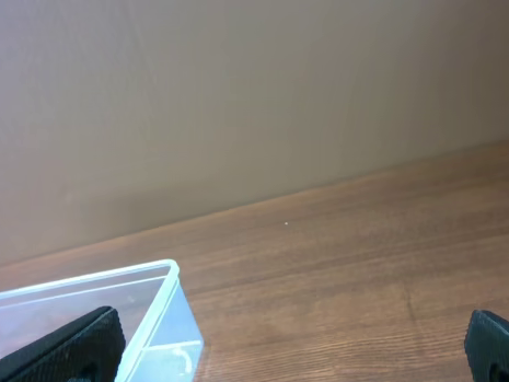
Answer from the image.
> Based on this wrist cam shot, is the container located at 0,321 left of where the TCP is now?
Yes
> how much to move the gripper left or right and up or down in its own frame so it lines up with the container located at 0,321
Left: 306 mm; down: 198 mm
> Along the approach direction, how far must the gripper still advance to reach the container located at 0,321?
203 mm
